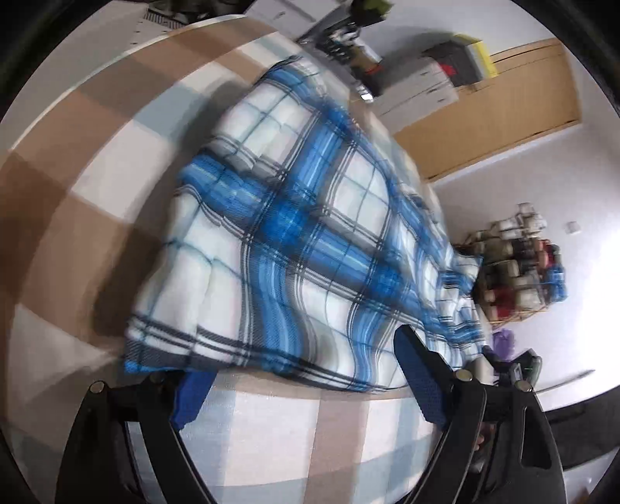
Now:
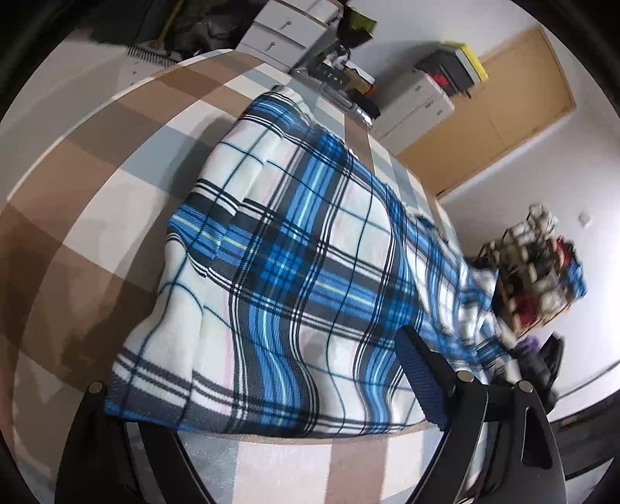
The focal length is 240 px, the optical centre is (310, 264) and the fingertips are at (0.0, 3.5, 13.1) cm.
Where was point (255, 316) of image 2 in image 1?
[264, 266]
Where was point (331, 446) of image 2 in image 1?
[319, 401]
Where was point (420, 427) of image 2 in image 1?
[400, 393]
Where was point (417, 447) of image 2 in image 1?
[396, 415]
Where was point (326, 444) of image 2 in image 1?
[315, 399]
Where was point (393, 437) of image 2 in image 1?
[374, 401]
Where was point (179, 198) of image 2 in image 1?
[191, 152]
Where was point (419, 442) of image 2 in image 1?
[397, 410]
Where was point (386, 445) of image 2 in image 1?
[368, 408]
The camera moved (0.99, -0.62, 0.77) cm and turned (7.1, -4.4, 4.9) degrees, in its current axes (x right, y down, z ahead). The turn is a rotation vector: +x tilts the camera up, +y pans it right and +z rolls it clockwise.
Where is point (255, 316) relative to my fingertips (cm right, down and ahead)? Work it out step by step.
Match in image 1: (264, 266)
Lens distortion: too large to triangulate
Estimated depth ≈ 11.3 cm
Right of the camera = (x - centre x) · depth / focal length = (255 - 310) · 11.3 / 240 = -2.6 cm
Down from the camera = (y - centre y) · depth / focal length = (316 - 264) · 11.3 / 240 = 2.4 cm
Offset = (right, down, depth) - fingertips = (-2.6, 2.4, 11.3) - (0.0, 3.5, 13.1) = (-2.6, -1.1, -1.8) cm
Between the fingers? maybe
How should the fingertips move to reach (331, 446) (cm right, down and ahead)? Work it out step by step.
Match in image 1: (319, 401)
Lens distortion: too large to triangulate
Estimated depth ≈ 11.4 cm
Right of the camera ≈ 1.2 cm
Down from the camera ≈ 11.0 cm
Offset = (right, down, depth) - fingertips = (1.2, 11.0, 11.4) - (0.0, 3.5, 13.1) = (1.2, 7.5, -1.7) cm
Between the fingers? no
